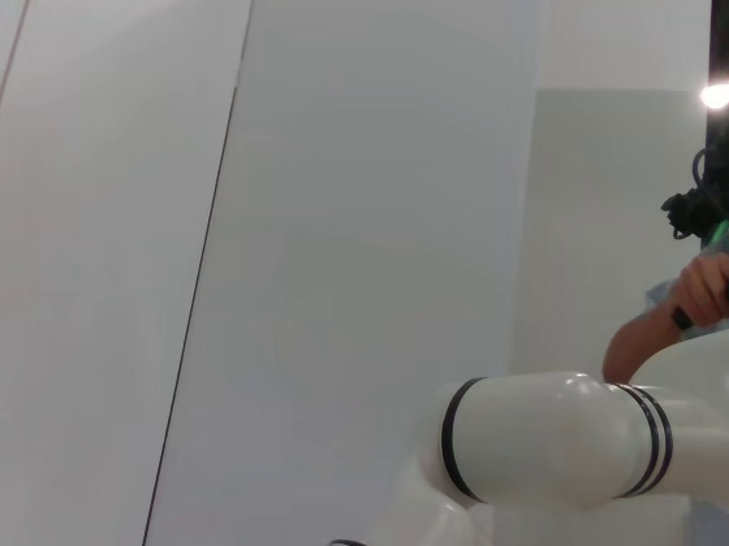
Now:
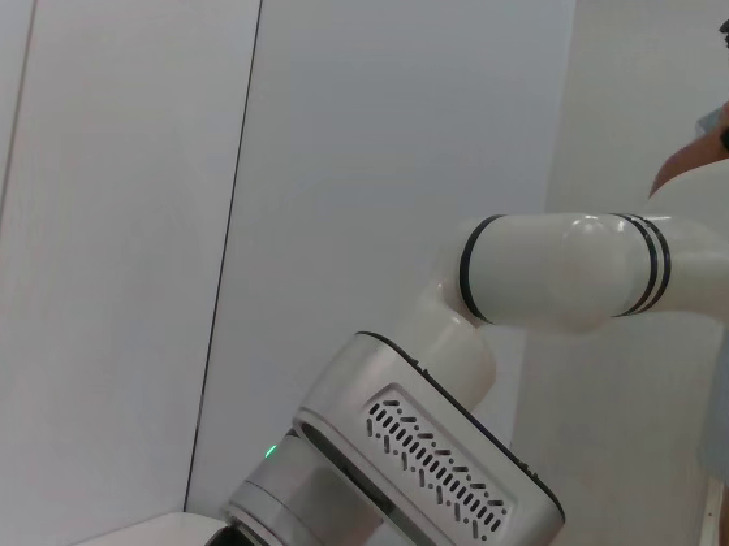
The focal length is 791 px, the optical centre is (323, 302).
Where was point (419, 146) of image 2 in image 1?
[378, 307]
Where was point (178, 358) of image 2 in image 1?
[112, 533]
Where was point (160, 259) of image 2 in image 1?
[100, 421]
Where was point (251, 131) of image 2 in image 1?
[206, 288]
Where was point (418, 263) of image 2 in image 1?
[378, 428]
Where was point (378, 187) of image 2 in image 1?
[336, 348]
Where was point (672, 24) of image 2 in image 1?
[609, 201]
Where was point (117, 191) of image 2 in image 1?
[58, 347]
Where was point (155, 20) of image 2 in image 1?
[112, 174]
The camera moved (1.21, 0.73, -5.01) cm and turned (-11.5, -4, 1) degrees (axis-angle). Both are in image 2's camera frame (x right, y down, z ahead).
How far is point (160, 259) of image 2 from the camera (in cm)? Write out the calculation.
Match in image 1: (100, 421)
Lens distortion: small
Without the rotation = (100, 421) rotated by (11.5, 4, -1) degrees = (161, 264)
Shift in y = 264 - 259 = 5 px, too small to triangulate
Depth by eye ~ 85.8 cm
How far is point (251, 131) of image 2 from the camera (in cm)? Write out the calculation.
Match in image 1: (206, 288)
Lens distortion: small
Without the rotation = (206, 288) rotated by (11.5, 4, -1) degrees = (258, 129)
Shift in x = 258 - 251 = 7 px, too small to triangulate
Depth by eye ~ 99.6 cm
